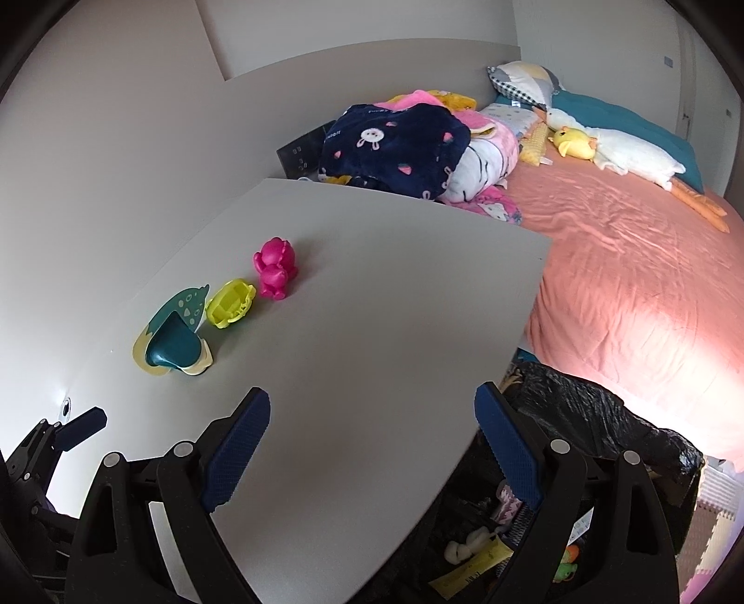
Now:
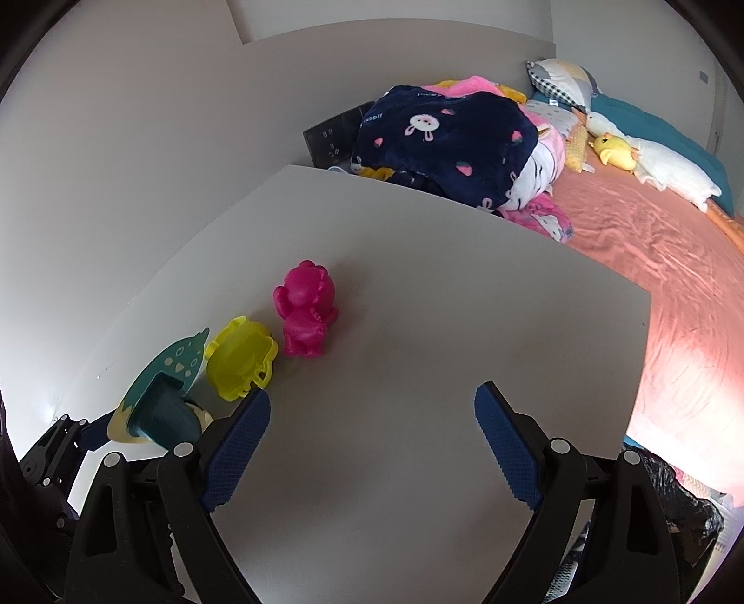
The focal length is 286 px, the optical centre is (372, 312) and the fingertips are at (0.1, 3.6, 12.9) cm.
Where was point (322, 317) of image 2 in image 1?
[286, 271]
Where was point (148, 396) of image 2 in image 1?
[165, 327]
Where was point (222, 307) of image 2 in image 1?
[216, 280]
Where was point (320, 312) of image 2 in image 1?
[284, 267]
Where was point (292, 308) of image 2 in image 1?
[265, 265]
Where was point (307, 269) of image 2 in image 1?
[276, 242]
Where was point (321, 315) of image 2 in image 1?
[285, 269]
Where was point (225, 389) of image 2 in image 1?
[219, 321]
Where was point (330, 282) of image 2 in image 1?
[292, 249]
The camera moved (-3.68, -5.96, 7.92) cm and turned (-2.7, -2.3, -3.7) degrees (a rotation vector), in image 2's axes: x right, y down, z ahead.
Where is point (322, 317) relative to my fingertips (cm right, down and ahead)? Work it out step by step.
Same point in image 1: (286, 271)
Lens distortion: small
Without the rotation = (286, 271) rotated by (2.7, 2.3, 3.7) degrees = (301, 253)
Disparity in y = 253 - 317 = -64 px
Pixels from centre = 253 - 312 = -59 px
Depth = (focal length * move down - pixels from centre * move ahead) / disparity = (286 * (-5.96) - (-59) * 7.92) / (-64) = (-1704.56 - (-467.28)) / (-64) = -1237.28 / (-64) = 19.3 cm
Right of the camera = (x - centre x) * depth / focal length = (322 - 372) * 19.3 / 286 = -3.4 cm
Down from the camera = (y - centre y) * depth / focal length = (317 - 312) * 19.3 / 286 = 0.3 cm
Offset = (right, down, depth) - fingertips = (-3.4, 0.3, 19.3) - (0.1, 3.6, 12.9) = (-3.5, -3.3, 6.4) cm
Between the fingers? no
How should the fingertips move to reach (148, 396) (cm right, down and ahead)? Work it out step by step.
Same point in image 1: (165, 327)
Lens distortion: too large to triangulate
Depth by eye ≈ 12.7 cm
Right of the camera ≈ -13.6 cm
Down from the camera ≈ 5.1 cm
Offset = (right, down, depth) - fingertips = (-13.6, 5.1, 12.7) - (0.1, 3.6, 12.9) = (-13.7, 1.5, -0.2) cm
Between the fingers? no
